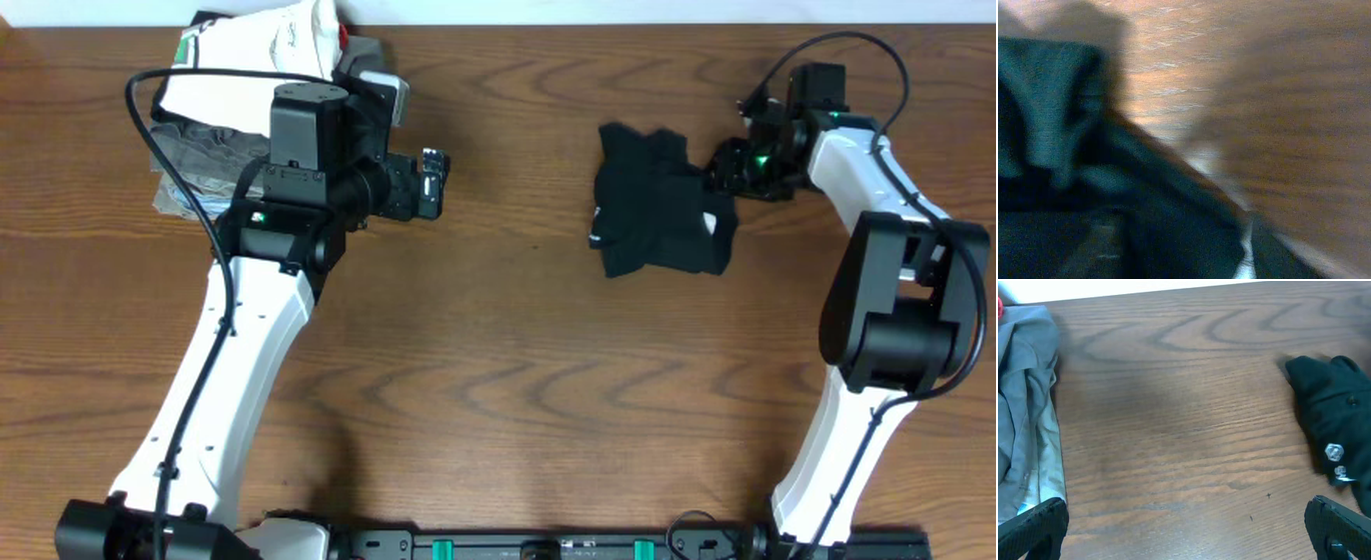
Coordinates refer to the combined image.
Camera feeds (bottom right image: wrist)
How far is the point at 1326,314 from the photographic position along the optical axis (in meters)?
0.473

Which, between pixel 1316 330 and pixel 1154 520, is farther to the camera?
pixel 1316 330

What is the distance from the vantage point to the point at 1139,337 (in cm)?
39.2

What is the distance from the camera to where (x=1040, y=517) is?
0.079 m

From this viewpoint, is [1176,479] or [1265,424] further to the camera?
[1265,424]

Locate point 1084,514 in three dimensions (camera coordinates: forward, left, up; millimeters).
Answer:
(290, 115, -108)

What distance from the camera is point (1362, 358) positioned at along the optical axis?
445mm

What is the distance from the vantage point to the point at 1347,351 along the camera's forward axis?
445 millimetres

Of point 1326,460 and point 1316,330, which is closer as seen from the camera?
point 1326,460

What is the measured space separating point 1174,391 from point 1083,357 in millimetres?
139

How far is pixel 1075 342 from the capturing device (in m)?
0.372

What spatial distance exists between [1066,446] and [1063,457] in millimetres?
14

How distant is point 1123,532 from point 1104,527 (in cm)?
2.2

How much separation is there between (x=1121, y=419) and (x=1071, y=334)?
0.158 m

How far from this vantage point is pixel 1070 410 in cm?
33.4

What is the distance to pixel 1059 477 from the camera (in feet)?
0.953

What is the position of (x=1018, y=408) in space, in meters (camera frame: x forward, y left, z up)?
(0.255, 0.167, 0.012)
